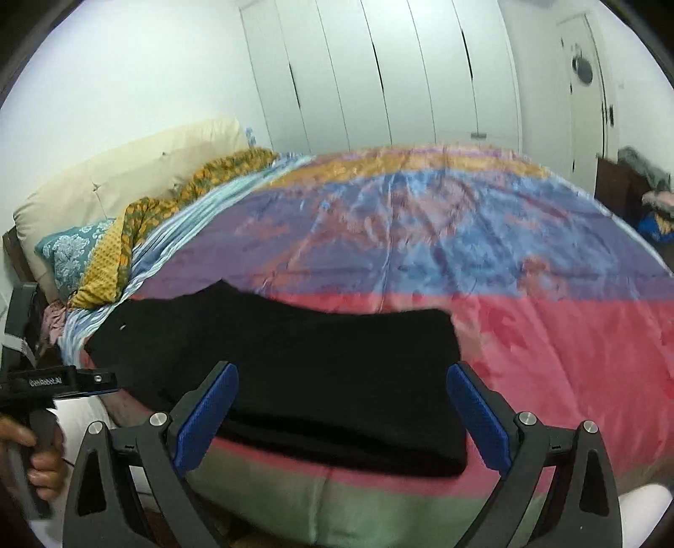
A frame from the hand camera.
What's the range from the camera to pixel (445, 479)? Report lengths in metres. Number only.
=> 0.131
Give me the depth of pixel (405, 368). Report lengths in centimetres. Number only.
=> 21.6
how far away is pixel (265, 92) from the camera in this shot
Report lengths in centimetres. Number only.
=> 190.4
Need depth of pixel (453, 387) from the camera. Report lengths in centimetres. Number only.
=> 10.0
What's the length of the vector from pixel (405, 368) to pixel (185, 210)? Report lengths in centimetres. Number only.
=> 98.0
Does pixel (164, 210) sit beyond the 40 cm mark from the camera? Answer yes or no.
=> yes
